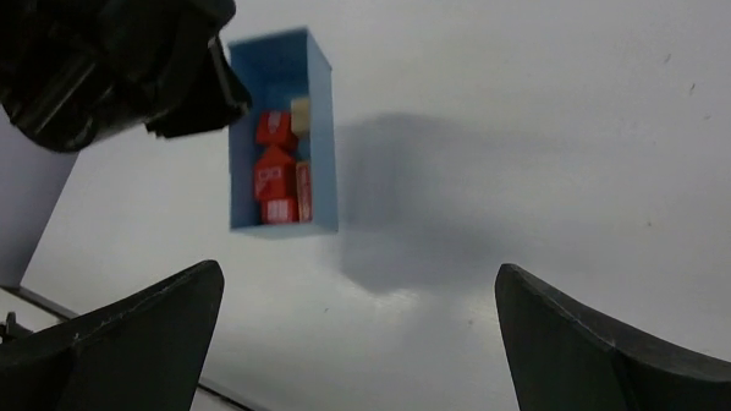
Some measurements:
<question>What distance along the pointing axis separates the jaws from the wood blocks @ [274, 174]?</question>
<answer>About 208 millimetres along the axis.</answer>
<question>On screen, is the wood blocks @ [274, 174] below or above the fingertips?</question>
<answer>In the image, the wood blocks @ [274, 174] is above the fingertips.</answer>
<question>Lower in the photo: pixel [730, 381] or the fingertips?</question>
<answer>Pixel [730, 381] is lower in the photo.</answer>
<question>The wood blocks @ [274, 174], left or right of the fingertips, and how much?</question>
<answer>Estimate: 82 millimetres to the left.</answer>
